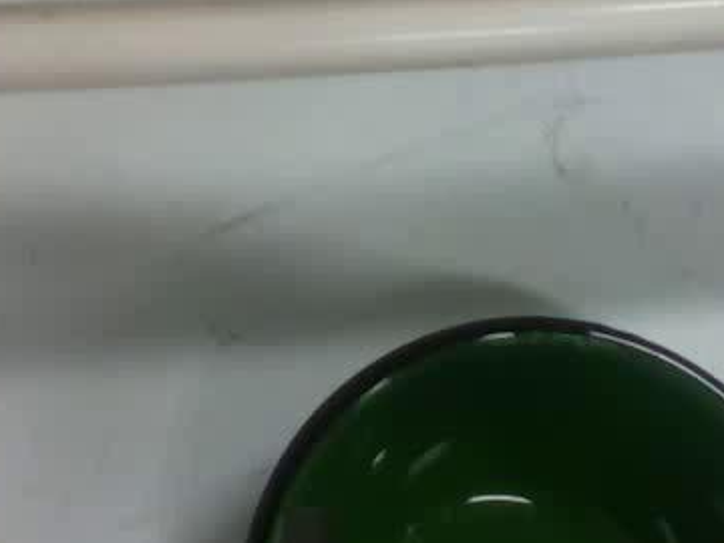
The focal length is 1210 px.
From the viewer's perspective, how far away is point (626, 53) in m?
0.295

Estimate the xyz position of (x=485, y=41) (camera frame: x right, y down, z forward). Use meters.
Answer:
(0.029, -0.054, 0.284)

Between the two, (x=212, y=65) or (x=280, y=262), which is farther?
(x=280, y=262)

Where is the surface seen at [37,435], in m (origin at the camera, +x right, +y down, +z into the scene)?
(-0.095, 0.048, 0.361)

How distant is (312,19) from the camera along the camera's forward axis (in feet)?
0.918

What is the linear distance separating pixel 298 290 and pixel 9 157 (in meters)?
0.096

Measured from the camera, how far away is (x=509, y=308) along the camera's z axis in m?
0.384

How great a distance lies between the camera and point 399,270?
38.2 cm

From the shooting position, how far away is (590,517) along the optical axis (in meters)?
0.358

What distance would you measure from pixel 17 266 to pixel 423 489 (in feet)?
0.457

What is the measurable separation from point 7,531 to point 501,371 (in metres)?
0.152

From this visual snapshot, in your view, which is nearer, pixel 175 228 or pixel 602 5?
pixel 602 5

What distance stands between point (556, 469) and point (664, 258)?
8.4cm

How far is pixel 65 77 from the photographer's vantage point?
0.900 ft

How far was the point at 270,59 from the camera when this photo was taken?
0.916ft

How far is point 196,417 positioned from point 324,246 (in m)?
0.066

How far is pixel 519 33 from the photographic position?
285 mm

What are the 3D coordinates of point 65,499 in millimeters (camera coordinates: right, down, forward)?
(-87, 67, 360)

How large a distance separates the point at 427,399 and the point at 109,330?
103 millimetres

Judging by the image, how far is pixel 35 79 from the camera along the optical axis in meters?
0.273
